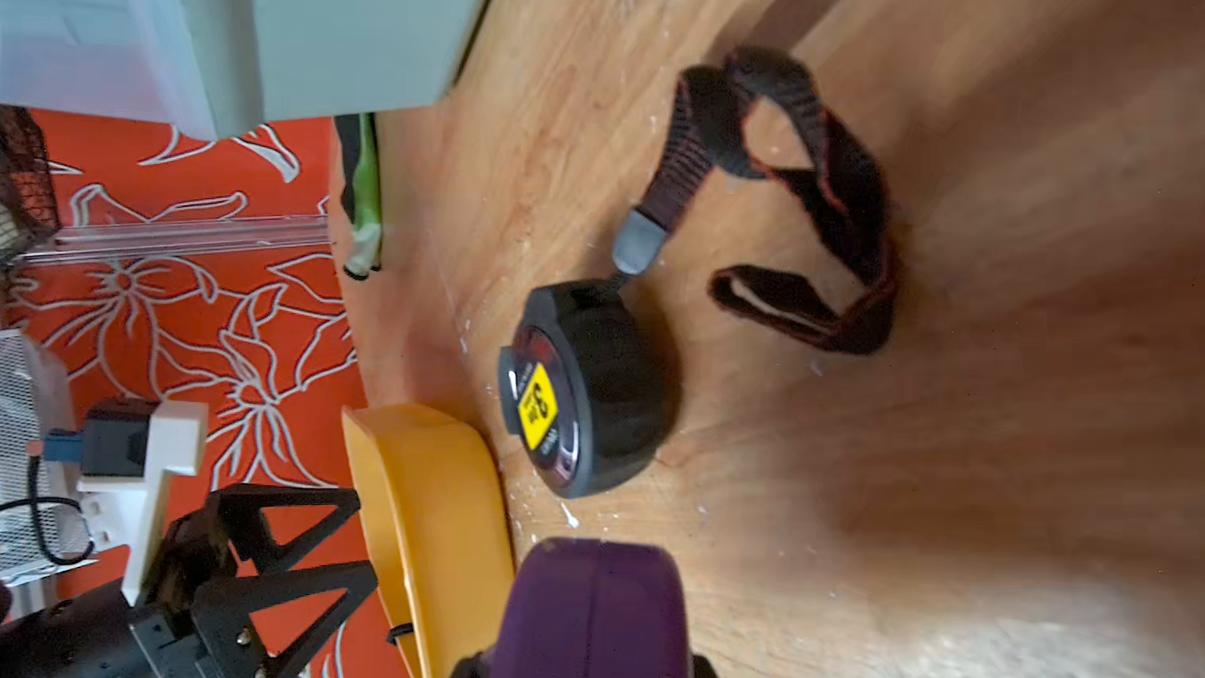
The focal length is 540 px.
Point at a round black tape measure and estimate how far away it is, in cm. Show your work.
Pixel: (582, 383)
Endpoints: (530, 292), (624, 480)
Apparent span = √((624 − 530)² + (480 − 292)²) = 210 px
Real span ≈ 6.0 cm
Depth = focal length × real span / apparent span = 540 × 6.0 / 210 = 15.4 cm
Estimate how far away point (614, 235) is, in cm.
18.0
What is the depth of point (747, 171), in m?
0.10
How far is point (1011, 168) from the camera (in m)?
0.08
